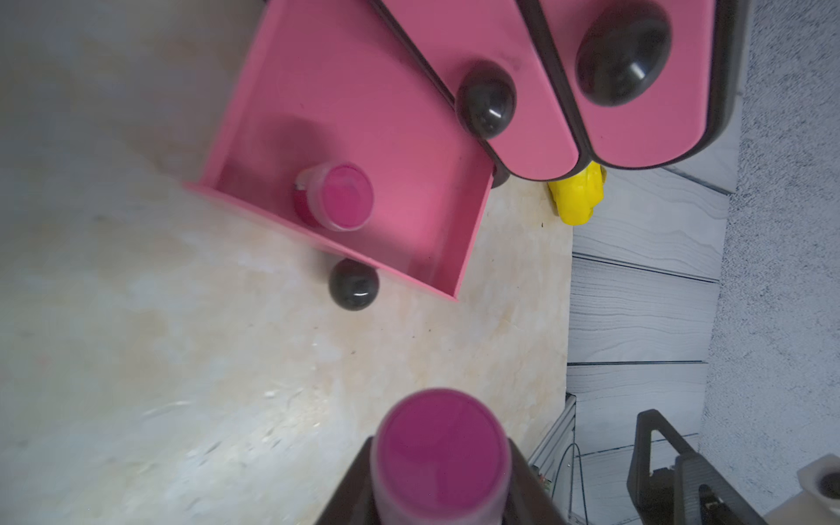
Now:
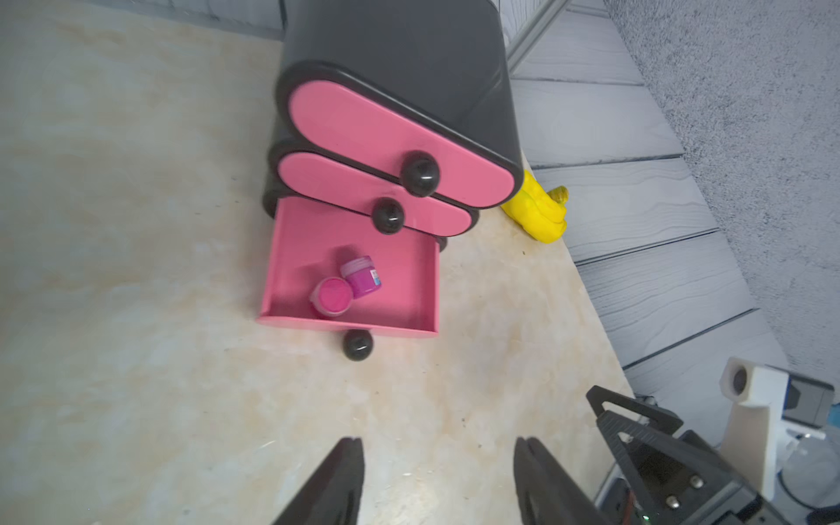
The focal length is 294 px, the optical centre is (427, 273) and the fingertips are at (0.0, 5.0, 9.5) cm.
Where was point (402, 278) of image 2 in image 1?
[429, 204]
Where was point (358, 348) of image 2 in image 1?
[355, 293]
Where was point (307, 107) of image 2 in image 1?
out of view
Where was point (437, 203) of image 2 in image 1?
[557, 128]
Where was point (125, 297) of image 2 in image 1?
out of view
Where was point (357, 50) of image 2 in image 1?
out of view
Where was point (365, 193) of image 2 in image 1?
[473, 40]
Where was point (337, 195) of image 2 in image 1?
[422, 19]
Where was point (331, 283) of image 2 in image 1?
[347, 176]
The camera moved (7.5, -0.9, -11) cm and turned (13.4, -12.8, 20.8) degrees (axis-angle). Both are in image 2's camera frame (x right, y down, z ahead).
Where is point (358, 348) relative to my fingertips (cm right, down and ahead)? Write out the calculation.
Same point in image 1: (355, 293)
Lens distortion: small
With the camera's turn undone = (355, 293) rotated by (-13.4, 12.8, -20.8) degrees = (444, 375)
Disparity in x = 444 - 358 = 86 px
Pixels from centre = 444 - 427 = 17 px
Depth = (focal length · move right - pixels from centre · move ahead) / disparity = (294 · 7.5 - 17 · (-11)) / 86 = (2205 - (-187)) / 86 = 2392 / 86 = 27.8 cm
Right of the camera ≈ -6.6 cm
Down from the camera ≈ 6.6 cm
From the fingertips = (right, down, depth) - fingertips = (-6.6, 6.6, 27.8) - (0.0, 5.0, 9.5) = (-6.6, 1.6, 18.3) cm
Would the fingertips close on that exact spot? no
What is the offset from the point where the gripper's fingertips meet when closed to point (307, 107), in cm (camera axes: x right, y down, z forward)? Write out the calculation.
Same point in image 1: out of view, so can't triangulate
Depth ≈ 17.1 cm
Right of the camera ≈ -7.0 cm
Down from the camera ≈ -9.1 cm
From the fingertips = (right, down, depth) - fingertips = (-7.0, -9.1, 17.1) - (0.0, 5.0, 9.5) = (-7.0, -14.1, 7.6) cm
Would the fingertips close on that exact spot? no
